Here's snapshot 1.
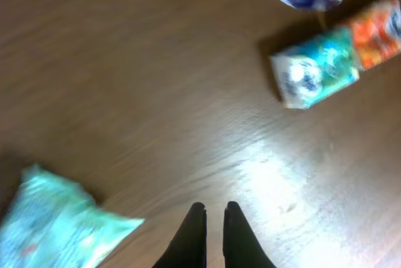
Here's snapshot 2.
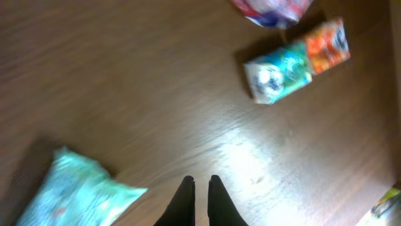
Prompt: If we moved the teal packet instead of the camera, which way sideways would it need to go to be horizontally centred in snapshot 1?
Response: Left

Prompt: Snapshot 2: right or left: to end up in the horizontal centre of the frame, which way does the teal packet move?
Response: Left

